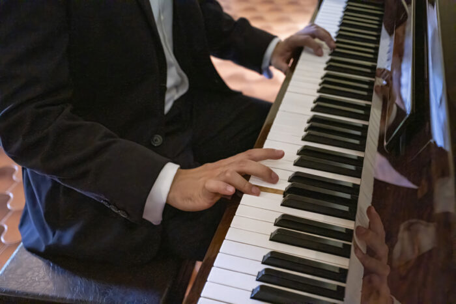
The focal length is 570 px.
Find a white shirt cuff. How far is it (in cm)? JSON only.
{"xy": [159, 194], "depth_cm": 71.1}
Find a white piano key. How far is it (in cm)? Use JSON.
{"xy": [255, 267], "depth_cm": 61.0}
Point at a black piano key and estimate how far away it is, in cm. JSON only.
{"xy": [301, 283], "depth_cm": 59.6}
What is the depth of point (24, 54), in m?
0.679
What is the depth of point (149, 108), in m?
0.856
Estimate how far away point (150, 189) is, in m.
0.705
